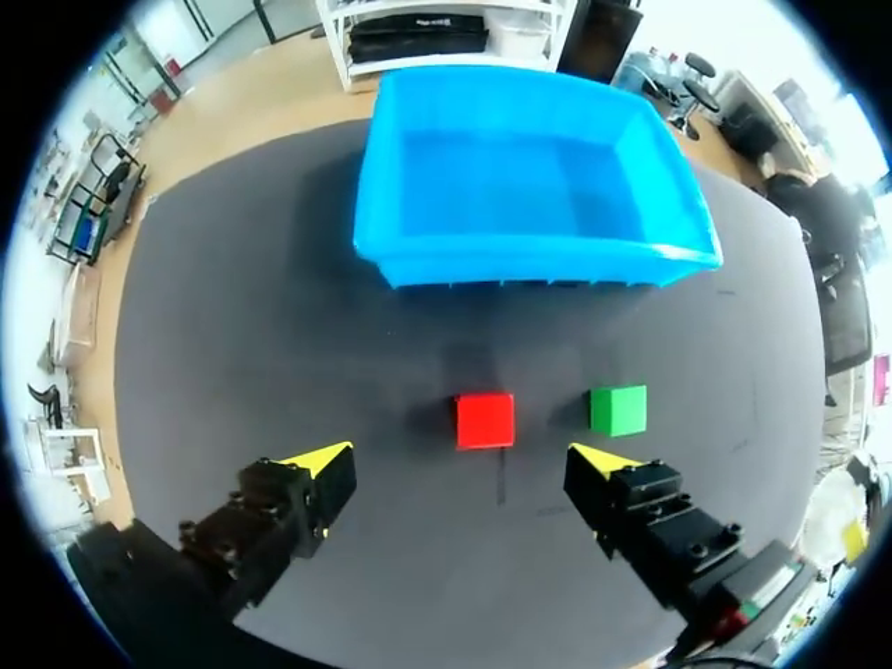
For a 0.8 inches opening, is the red cube at (x=484, y=420) narrow enough?
(A) Yes
(B) No
B
Length of the straight line joining the green cube at (x=616, y=407) and the red cube at (x=484, y=420)?
(A) 1.8 inches
(B) 3.2 inches
B
What's the distance to the blue box at (x=460, y=257) from the camera position?
(A) 2.6 inches
(B) 5.3 inches
B
